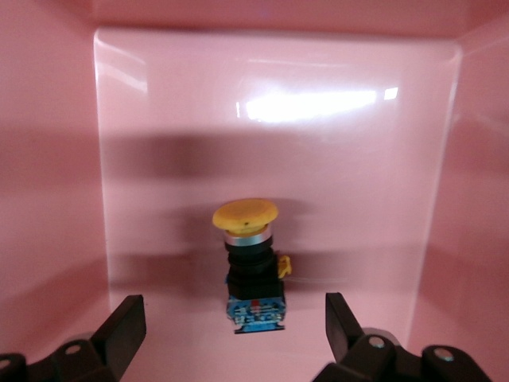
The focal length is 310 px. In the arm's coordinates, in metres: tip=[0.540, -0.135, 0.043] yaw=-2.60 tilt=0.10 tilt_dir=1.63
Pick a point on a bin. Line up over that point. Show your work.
Bin: at (151, 113)
Going straight down, the gripper lands at: (241, 277)
Gap right in the image ≈ -0.057 m
Gap up in the image ≈ 0.102 m
Image right, in the arm's axes = (cos(yaw), sin(yaw)) = (cos(-2.60), sin(-2.60)) = (-0.857, -0.516)
Image up, in the arm's axes = (-sin(yaw), cos(yaw)) = (0.516, -0.857)
Move = gap right × image right + gap up × image up = -0.057 × (-0.857, -0.516) + 0.102 × (0.516, -0.857) = (0.101, -0.058) m
Target = tip + move = (0.540, -0.135) + (0.101, -0.058) = (0.641, -0.193) m
Distance to move = √(0.101² + (-0.058)²) = 0.116 m
Lined up already (within 0.02 m)? 0.116 ≥ 0.02, so no
